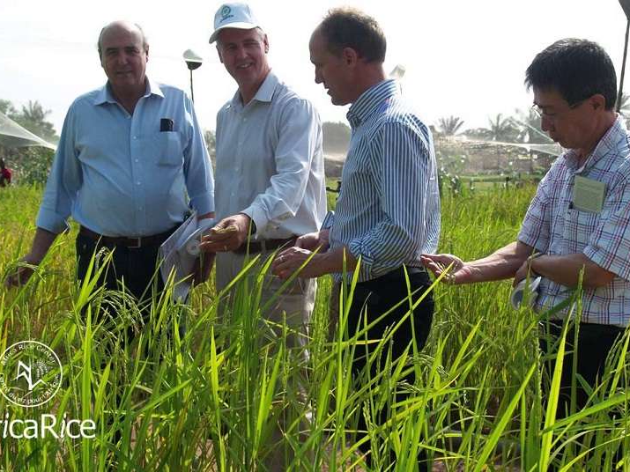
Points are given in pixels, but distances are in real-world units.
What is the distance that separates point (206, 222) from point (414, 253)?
0.98m

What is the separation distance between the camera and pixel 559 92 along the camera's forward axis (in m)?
1.62

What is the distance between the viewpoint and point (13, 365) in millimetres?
1433

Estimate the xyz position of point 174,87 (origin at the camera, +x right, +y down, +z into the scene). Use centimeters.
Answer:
(-55, -58, 299)

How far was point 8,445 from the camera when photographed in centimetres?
129

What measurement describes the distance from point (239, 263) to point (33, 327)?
2.92 ft

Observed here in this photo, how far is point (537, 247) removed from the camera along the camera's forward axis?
1.94 metres

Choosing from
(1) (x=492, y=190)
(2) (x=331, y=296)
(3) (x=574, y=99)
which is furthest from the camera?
(1) (x=492, y=190)

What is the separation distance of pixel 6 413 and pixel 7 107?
54468 mm

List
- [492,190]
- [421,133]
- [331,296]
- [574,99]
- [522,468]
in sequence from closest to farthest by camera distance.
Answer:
[522,468] < [574,99] < [421,133] < [331,296] < [492,190]

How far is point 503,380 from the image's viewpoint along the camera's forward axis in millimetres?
2469

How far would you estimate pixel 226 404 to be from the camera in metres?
1.35

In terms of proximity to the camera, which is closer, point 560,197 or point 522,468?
point 522,468

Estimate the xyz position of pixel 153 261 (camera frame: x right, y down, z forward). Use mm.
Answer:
(-601, 97, 2869)

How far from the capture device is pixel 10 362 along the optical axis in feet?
4.61

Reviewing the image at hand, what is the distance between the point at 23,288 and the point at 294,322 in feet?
3.68

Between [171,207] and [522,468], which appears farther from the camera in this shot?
[171,207]

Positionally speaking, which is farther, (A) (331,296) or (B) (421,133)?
(A) (331,296)

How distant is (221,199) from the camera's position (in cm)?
268

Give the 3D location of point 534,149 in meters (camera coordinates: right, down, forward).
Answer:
(4.71, -1.87, 16.53)

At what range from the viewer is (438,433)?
1238 mm

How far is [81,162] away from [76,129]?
128mm

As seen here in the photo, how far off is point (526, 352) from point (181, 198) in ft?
5.63
